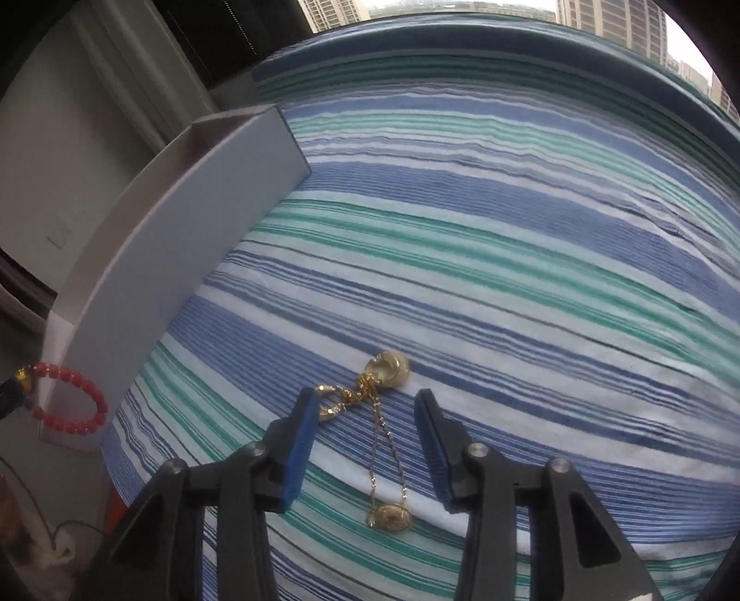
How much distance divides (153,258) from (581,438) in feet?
1.206

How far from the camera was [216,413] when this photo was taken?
19.0cm

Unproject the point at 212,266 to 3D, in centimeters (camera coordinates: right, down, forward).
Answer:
(-16.6, -5.0, 26.4)

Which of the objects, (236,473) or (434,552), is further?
(434,552)

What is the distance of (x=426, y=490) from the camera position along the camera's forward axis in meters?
0.136

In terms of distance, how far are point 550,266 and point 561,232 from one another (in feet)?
0.129

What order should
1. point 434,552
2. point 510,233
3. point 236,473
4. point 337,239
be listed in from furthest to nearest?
point 337,239
point 510,233
point 434,552
point 236,473

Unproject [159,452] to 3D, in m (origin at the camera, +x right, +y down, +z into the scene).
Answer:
(-0.197, 0.130, 0.186)

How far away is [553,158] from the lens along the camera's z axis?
22.0 cm

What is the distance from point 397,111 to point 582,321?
0.359 meters

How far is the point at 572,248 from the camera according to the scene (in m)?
0.175

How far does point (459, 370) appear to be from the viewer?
0.535ft

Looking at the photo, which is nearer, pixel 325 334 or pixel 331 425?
pixel 331 425

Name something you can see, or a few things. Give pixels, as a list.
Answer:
- red bead bracelet [70,407]

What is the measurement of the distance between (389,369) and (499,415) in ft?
0.237

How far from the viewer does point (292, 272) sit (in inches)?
9.14

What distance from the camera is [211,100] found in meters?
0.551

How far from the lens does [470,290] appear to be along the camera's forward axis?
184 mm
